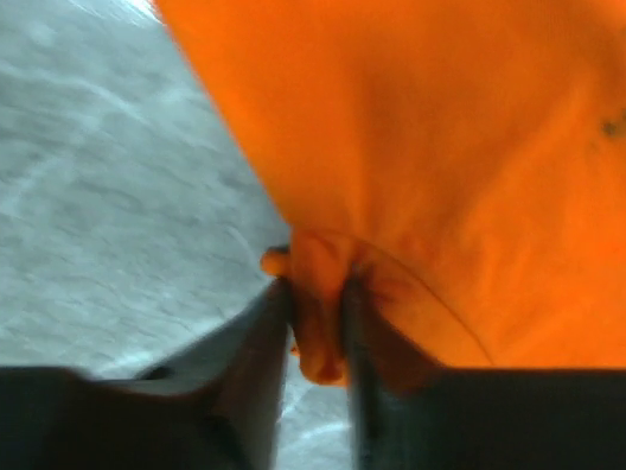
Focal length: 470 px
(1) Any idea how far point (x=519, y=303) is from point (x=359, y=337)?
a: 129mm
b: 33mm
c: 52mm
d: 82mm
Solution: d
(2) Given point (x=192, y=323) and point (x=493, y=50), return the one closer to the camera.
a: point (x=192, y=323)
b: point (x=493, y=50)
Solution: b
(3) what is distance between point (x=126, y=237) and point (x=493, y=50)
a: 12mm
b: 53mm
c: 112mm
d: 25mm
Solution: c
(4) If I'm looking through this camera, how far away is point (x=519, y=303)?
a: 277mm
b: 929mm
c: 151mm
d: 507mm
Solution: c
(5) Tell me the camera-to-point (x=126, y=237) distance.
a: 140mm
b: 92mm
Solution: a
